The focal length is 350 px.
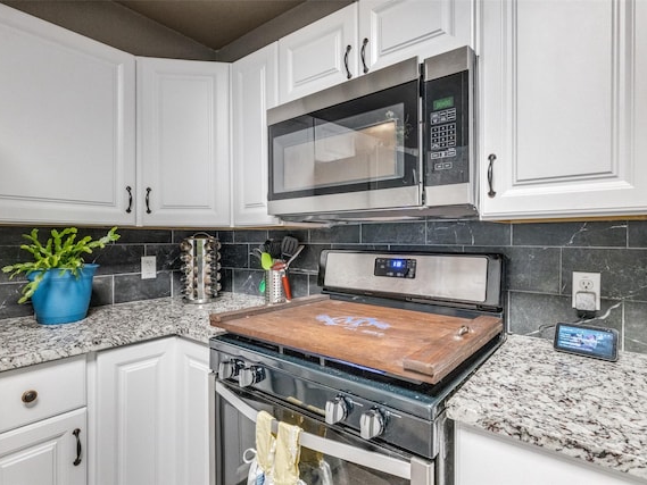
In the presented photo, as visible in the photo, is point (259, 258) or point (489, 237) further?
point (259, 258)

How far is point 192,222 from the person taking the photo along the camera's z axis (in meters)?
1.75

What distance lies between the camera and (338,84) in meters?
1.25

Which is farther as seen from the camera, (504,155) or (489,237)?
(489,237)

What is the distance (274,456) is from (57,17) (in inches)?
82.0

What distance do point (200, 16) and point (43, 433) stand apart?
2030mm

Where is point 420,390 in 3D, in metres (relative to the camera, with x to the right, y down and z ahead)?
(0.22, 0.34, 0.80)

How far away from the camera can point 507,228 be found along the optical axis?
122 centimetres

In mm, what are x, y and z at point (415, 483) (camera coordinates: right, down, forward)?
(191, 497, 725)

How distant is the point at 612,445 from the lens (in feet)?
1.95

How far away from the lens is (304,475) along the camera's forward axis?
0.94m

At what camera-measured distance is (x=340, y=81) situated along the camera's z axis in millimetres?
1304

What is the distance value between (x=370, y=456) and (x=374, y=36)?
1.25 meters

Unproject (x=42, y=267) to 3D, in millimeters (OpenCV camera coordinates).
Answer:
(-1099, 98, 1406)

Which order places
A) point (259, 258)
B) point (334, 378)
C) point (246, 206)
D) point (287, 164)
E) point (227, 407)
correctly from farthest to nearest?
point (259, 258) > point (246, 206) > point (287, 164) > point (227, 407) > point (334, 378)

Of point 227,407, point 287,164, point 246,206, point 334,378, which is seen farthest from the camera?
point 246,206

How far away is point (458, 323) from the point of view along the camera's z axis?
3.83ft

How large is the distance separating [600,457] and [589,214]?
544 millimetres

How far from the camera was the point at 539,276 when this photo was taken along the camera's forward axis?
1164mm

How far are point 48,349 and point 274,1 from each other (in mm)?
1842

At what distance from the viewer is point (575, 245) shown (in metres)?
1.10

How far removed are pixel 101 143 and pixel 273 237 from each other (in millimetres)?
892

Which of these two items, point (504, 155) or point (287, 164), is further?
point (287, 164)
